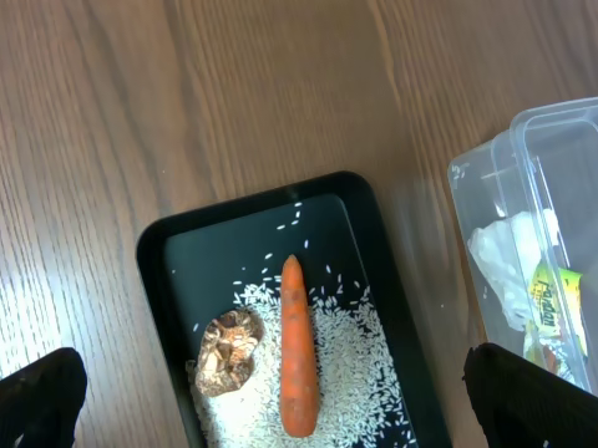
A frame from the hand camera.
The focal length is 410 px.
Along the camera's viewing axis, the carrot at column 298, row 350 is 31.2 cm out.
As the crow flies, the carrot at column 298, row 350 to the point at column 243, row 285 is 6.6 cm.
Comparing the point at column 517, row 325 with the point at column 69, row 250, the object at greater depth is the point at column 517, row 325.
